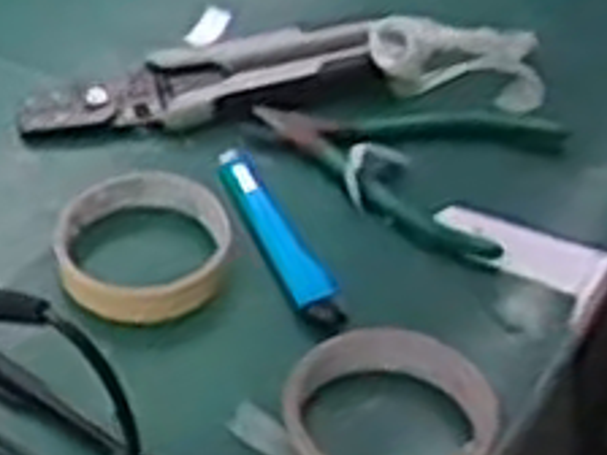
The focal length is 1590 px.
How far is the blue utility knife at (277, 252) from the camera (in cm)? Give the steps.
Edge pixels: (231, 150), (334, 334)
Physical size across the line of sight ≈ 10.2 cm
Size in pixels = √((334 - 231)² + (334 - 150)²) = 211 px
Depth = focal length · physical size / size in pixels = 1590 · 10.2 / 211 = 76.9 cm
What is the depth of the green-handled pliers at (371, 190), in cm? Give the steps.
Edge pixels: (254, 121), (563, 129)
Physical size across the line of sight ≈ 15.6 cm
Size in pixels = √((563 - 254)² + (129 - 121)²) = 309 px
Depth = focal length · physical size / size in pixels = 1590 · 15.6 / 309 = 80.3 cm
